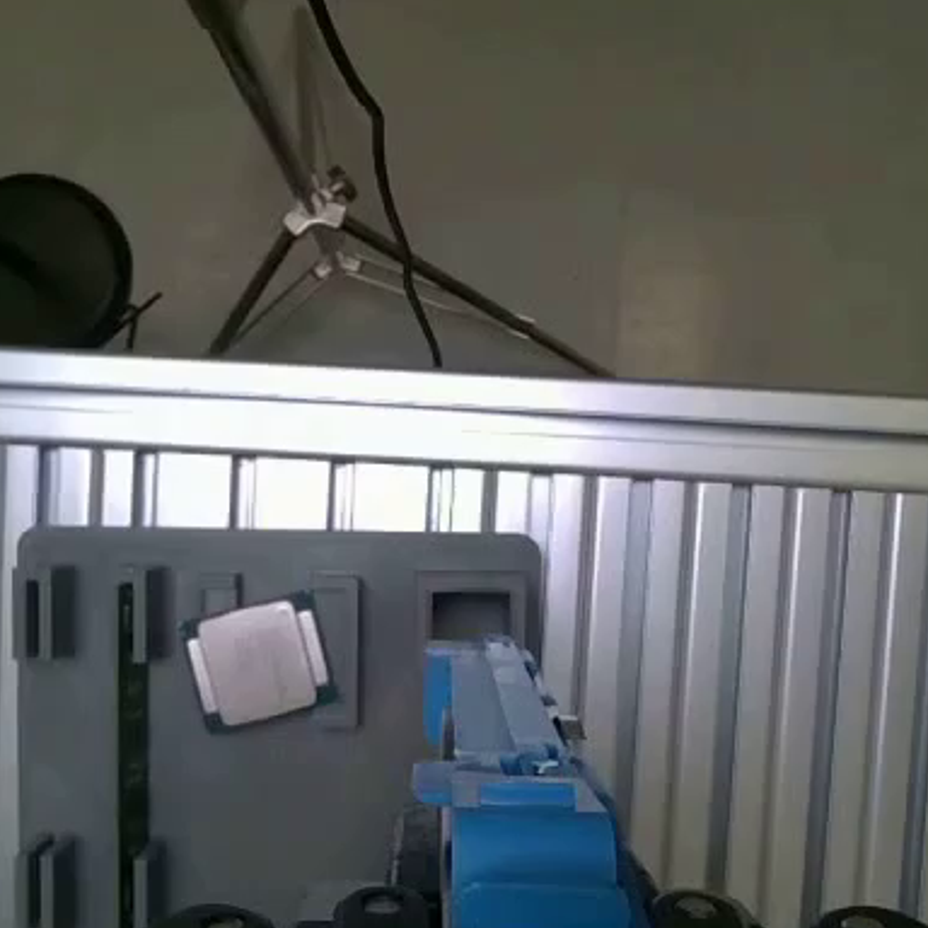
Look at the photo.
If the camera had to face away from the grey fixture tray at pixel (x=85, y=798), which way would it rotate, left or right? Right
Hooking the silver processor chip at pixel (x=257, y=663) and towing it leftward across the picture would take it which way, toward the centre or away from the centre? Away from the centre
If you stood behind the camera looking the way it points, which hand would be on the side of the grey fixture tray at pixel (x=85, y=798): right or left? Left
